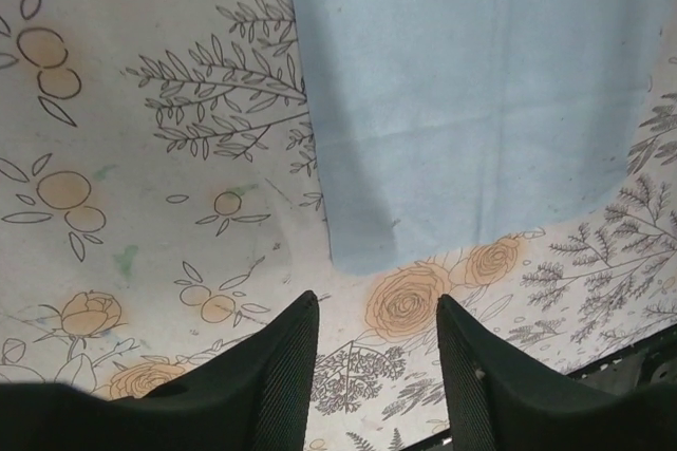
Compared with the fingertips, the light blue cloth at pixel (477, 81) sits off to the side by 3.3 centimetres right.
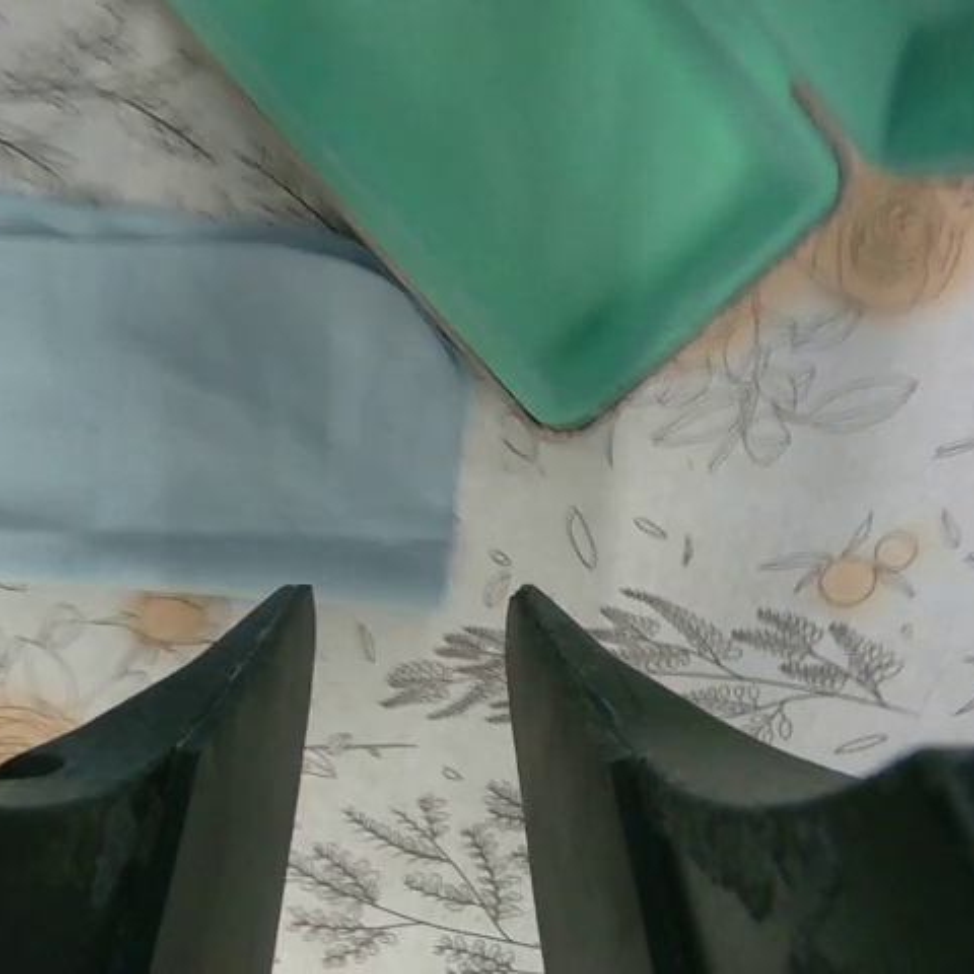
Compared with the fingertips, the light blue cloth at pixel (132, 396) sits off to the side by 5.1 centimetres left.
